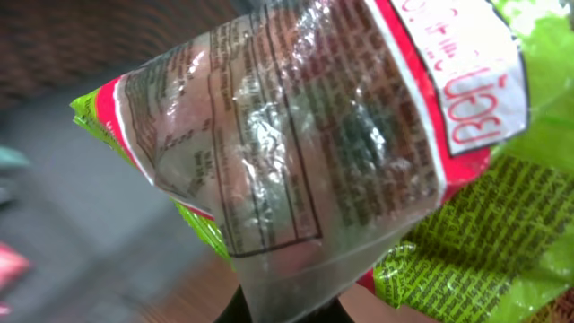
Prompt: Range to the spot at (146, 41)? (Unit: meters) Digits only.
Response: 0.407

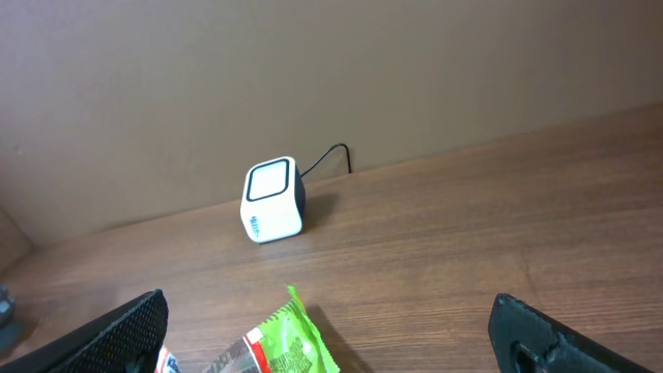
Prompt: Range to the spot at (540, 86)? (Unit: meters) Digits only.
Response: 0.516

